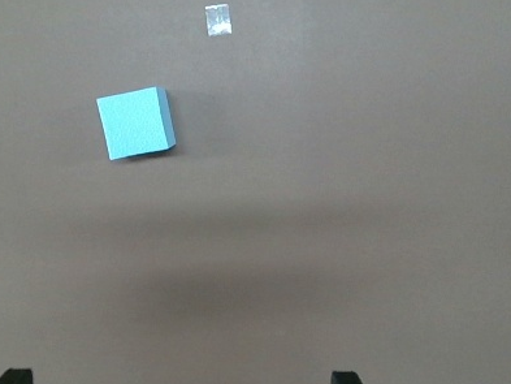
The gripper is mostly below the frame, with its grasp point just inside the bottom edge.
Input: tcp to the small tape scrap seen at (x=217, y=20) along the approach axis, how far
[A] 250 mm [B] 543 mm [C] 801 mm [D] 368 mm
Output: D
Input: Is the small tape scrap seen at (x=217, y=20) on the gripper's right or left side?
[A] right [B] left
Output: A
